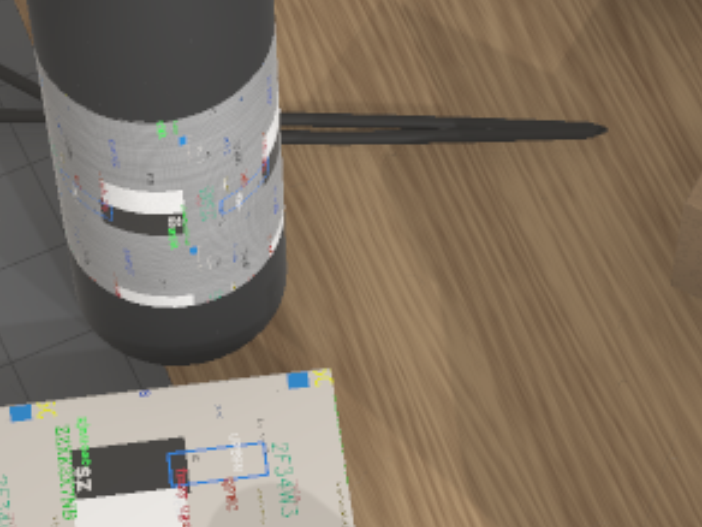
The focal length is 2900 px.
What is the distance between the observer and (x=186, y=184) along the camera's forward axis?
915 millimetres

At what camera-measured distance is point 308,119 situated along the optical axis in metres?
1.06

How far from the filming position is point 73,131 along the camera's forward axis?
0.91 meters

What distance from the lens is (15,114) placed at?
3.485 feet

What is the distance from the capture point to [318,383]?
0.98 metres
